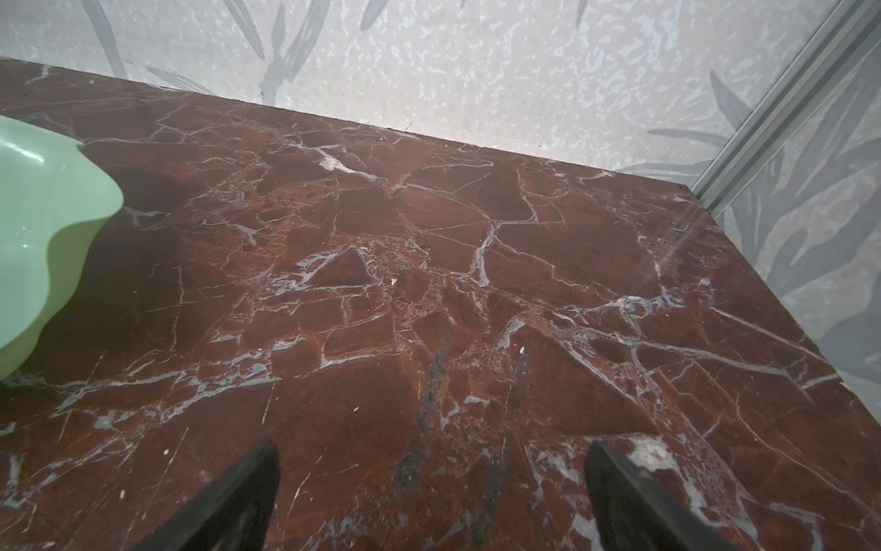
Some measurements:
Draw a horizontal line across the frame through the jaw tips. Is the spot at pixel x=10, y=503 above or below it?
Below.
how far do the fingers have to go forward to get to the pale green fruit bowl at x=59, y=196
Approx. 4.7 in.
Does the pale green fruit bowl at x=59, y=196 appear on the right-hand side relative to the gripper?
no
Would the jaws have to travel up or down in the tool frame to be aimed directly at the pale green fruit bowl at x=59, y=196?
Up.
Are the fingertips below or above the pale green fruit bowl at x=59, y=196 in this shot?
Below.
